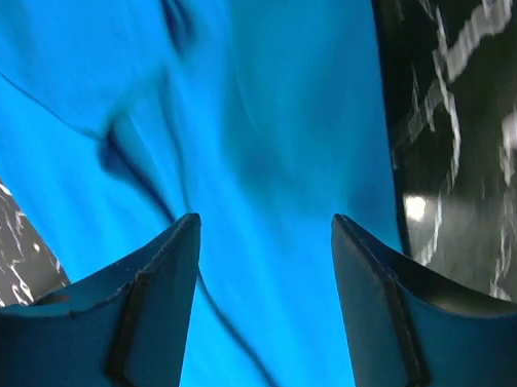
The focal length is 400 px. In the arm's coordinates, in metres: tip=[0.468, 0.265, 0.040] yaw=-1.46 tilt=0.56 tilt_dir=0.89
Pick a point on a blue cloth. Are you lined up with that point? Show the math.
Blue cloth: at (145, 72)
Going straight down, the gripper lands at: (280, 200)
Offset right in the picture ~ -0.059 m
Offset up in the picture ~ 0.047 m
Picture right, in the arm's axes = (cos(yaw), sin(yaw)) = (cos(-1.46), sin(-1.46)) = (0.111, -0.994)
Picture up, in the arm's axes = (-sin(yaw), cos(yaw)) = (0.994, 0.111)
Move = offset right * picture right + offset up * picture up = -0.059 * (0.111, -0.994) + 0.047 * (0.994, 0.111) = (0.040, 0.064) m
New position = tip + move = (0.468, 0.265) + (0.040, 0.064) = (0.508, 0.329) m
Length of the move = sqrt(0.040**2 + 0.064**2) = 0.075 m
Lined up (within 0.02 m)? 0.075 >= 0.02, so no
